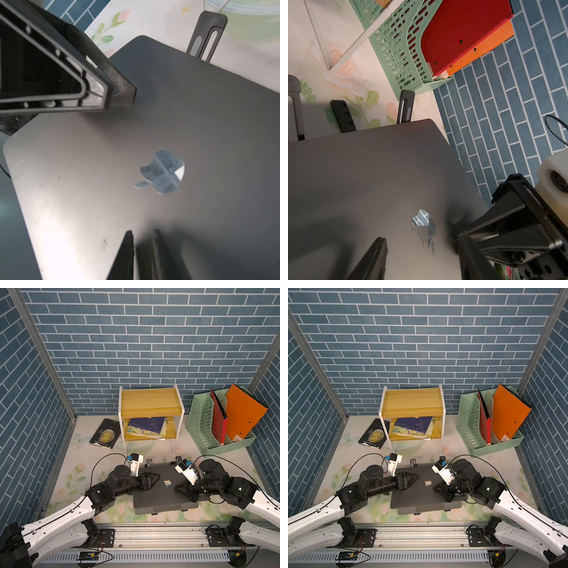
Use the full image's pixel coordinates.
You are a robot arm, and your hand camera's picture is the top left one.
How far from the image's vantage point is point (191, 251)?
0.092 m

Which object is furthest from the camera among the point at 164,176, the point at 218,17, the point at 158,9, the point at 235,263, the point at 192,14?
the point at 158,9

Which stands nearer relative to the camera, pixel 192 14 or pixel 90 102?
pixel 90 102

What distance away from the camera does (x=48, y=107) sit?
0.315 ft

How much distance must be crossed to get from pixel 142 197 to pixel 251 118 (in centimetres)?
9.4

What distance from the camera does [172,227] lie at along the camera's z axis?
0.325 feet

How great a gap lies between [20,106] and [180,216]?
0.118 m

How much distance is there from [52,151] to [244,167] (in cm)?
15.6

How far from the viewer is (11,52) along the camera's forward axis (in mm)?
90

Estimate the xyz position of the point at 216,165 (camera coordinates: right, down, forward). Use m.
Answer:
(0.051, 0.016, 0.106)

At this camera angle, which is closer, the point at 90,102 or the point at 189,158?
the point at 90,102

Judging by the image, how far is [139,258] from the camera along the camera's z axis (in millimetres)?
97

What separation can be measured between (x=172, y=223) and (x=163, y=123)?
6.9cm

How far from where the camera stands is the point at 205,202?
9.9 cm

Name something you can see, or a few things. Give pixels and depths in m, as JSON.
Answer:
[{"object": "laptop lid", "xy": [228, 157], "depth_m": 0.106}]

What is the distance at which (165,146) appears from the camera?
0.123m

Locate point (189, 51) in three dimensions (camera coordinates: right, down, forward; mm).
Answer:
(54, -89, 178)

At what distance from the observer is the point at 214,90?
0.447ft
